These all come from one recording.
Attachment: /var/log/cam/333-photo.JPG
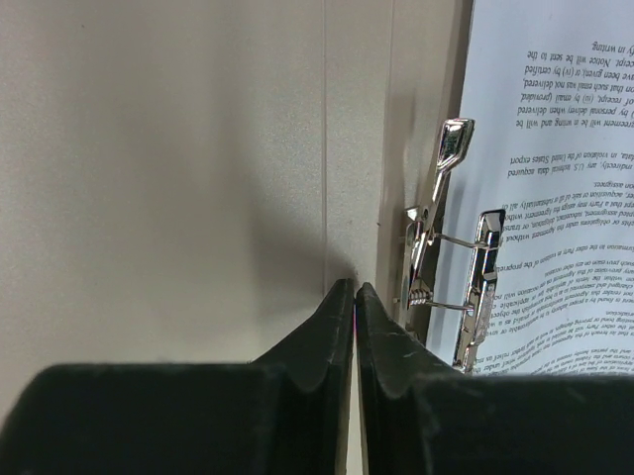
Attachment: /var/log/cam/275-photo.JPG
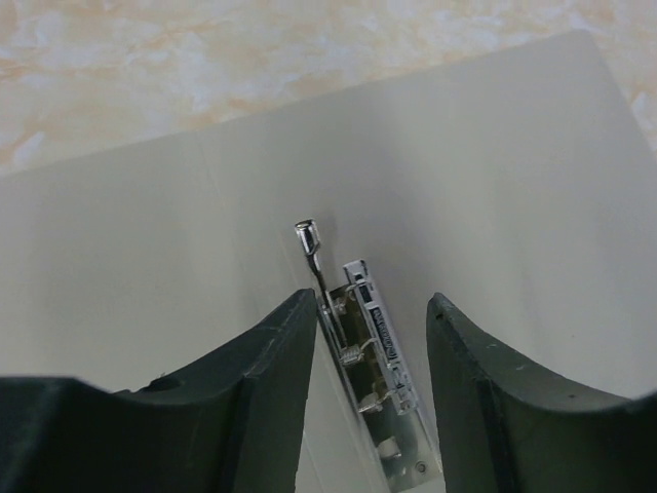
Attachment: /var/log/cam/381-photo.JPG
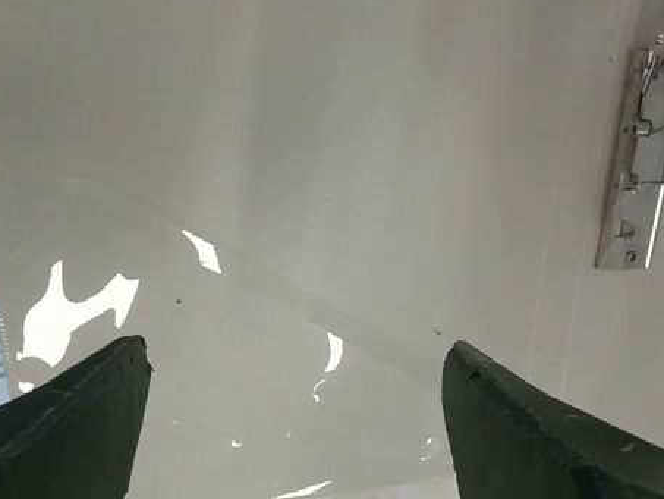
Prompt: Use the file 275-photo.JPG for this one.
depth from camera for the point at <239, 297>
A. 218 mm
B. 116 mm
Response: A

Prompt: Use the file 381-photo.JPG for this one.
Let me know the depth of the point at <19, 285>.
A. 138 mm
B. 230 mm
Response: B

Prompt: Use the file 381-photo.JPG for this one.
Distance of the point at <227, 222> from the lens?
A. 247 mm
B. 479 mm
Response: A

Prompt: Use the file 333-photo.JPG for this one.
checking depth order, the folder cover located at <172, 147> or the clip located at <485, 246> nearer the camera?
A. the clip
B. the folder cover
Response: B

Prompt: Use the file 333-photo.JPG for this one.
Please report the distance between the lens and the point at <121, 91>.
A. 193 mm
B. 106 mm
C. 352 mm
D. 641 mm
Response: B

